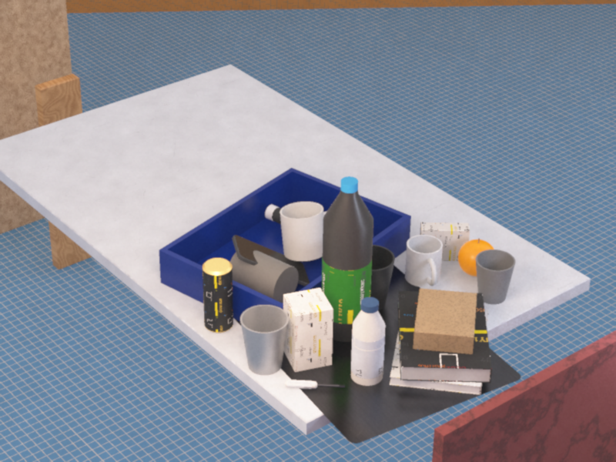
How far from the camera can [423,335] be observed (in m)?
2.488

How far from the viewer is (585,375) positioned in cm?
226.8

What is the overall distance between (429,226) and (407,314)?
0.266 m

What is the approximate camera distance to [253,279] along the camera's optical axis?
2675mm

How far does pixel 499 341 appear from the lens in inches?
164.05

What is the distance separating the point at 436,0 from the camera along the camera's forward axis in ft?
20.204

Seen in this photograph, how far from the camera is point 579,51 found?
5812mm

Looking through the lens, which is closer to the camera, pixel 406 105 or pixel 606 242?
pixel 606 242

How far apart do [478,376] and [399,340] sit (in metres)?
0.173

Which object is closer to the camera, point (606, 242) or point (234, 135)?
point (234, 135)

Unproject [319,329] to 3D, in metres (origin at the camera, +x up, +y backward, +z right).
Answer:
(-0.170, -2.492, 0.021)

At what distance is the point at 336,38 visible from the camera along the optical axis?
5.892m

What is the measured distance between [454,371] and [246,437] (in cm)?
142.5

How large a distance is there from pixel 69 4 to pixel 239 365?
381.3cm

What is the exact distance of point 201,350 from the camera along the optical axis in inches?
161.98

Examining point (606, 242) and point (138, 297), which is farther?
point (606, 242)

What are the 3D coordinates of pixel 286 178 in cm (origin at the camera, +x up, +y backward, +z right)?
(10.8, -295.9, -4.3)
